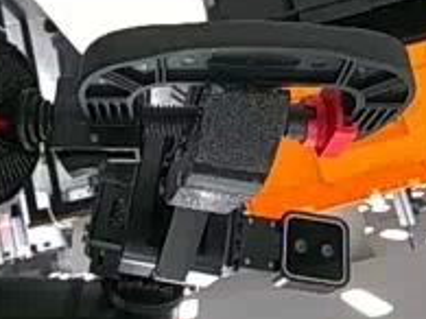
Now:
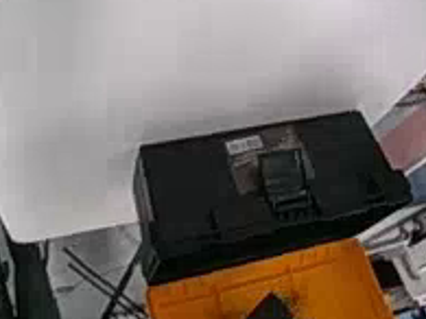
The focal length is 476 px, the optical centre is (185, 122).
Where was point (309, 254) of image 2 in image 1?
[419, 52]
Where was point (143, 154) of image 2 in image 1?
out of view
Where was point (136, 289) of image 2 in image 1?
hidden
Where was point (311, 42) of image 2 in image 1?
out of view
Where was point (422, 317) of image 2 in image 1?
out of view
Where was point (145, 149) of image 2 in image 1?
out of view
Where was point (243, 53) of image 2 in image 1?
out of view
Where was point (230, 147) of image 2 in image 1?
out of view
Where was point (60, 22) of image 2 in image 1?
out of view
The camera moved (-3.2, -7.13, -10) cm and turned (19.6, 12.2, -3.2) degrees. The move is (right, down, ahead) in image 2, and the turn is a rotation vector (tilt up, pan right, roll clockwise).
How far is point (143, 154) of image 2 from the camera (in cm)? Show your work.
In image 1: out of view, so can't triangulate
Estimated depth ≈ 60.5 cm
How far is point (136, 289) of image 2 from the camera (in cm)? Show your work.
In image 1: hidden, so can't triangulate
Estimated depth ≈ 421.0 cm
